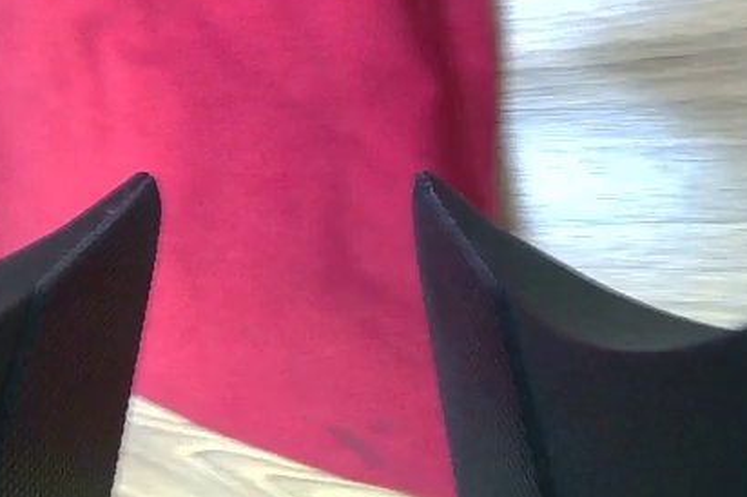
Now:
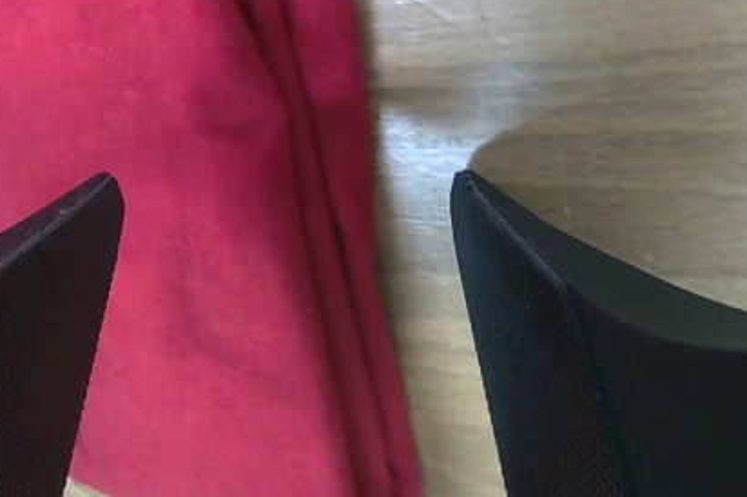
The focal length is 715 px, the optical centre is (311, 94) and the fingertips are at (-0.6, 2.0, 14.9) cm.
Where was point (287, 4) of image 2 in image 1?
out of view
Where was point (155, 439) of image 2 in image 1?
[297, 374]
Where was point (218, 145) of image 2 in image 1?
[372, 112]
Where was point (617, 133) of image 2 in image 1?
[716, 98]
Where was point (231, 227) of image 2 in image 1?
[385, 181]
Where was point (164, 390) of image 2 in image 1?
[315, 326]
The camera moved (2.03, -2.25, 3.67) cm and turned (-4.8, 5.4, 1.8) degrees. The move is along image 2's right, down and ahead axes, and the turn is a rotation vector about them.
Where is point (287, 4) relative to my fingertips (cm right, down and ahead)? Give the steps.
In image 1: out of view, so can't triangulate
Estimated depth ≈ 14.8 cm
Right of the camera = (x - centre x) * depth / focal length = (287 - 311) * 14.8 / 715 = -0.5 cm
Down from the camera = (y - centre y) * depth / focal length = (4 - 94) * 14.8 / 715 = -1.9 cm
From the fingertips = (right, down, depth) - fingertips = (-0.5, -1.9, 14.8) - (-0.6, 2.0, 14.9) = (0.1, -3.9, -0.1) cm
Between the fingers? no
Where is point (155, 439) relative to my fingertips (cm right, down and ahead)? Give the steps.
In image 1: (297, 374)
Lens distortion: small
Without the rotation = (297, 374) rotated by (4.8, -5.4, -1.8) degrees = (238, 310)
Parallax in y = 310 - 439 = -129 px
Pixels from centre = 310 - 94 = 216 px
Depth = (focal length * move down - pixels from centre * move ahead) / parallax = (715 * (-2.25) - 216 * 3.67) / (-129) = (-1608.75 - 792.72) / (-129) = -2401.47 / (-129) = 18.6 cm
Right of the camera = (x - centre x) * depth / focal length = (155 - 311) * 18.6 / 715 = -4.1 cm
Down from the camera = (y - centre y) * depth / focal length = (439 - 94) * 18.6 / 715 = 9.0 cm
From the fingertips = (right, down, depth) - fingertips = (-4.1, 9.0, 18.6) - (-0.6, 2.0, 14.9) = (-3.5, 7.0, 3.7) cm
Between the fingers? no
